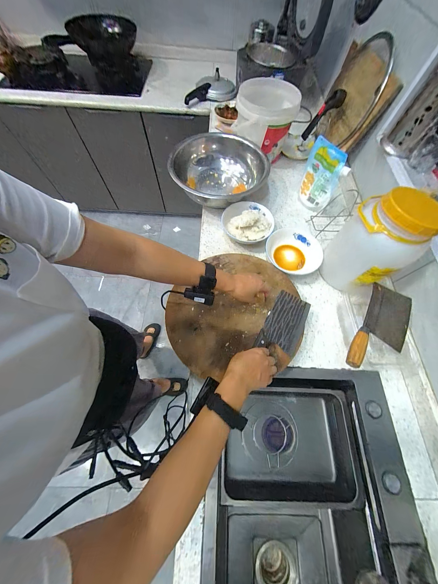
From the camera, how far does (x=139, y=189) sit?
56.99 inches

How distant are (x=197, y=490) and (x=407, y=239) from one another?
60.7 centimetres

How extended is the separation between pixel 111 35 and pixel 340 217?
1.434 metres

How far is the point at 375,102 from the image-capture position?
662 millimetres

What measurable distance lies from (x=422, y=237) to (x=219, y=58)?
1.639 m

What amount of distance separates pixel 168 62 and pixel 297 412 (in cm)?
190.4

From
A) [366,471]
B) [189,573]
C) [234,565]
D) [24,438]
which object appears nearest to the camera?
[24,438]

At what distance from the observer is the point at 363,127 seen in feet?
2.333

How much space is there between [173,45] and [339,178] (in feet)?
4.390

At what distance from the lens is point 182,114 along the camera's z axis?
3.379 feet

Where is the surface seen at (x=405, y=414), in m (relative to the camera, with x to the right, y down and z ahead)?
(0.465, 0.306, 0.501)

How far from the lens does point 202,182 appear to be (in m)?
0.809

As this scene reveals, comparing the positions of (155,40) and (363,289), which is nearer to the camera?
(363,289)

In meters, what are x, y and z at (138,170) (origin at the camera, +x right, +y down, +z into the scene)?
(-0.541, -0.818, 1.343)

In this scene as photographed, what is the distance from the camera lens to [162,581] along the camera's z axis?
37.92 inches

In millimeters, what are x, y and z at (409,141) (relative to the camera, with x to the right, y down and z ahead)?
(570, -454, 600)

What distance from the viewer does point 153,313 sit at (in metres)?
1.403

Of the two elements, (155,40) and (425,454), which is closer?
(425,454)

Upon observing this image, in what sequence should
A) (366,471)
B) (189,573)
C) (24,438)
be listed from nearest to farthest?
(24,438)
(189,573)
(366,471)

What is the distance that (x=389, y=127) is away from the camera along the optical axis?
642 millimetres

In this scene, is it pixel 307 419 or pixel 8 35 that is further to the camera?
pixel 8 35

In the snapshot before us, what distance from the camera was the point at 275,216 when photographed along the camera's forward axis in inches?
30.15

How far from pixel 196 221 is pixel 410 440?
5.546 feet
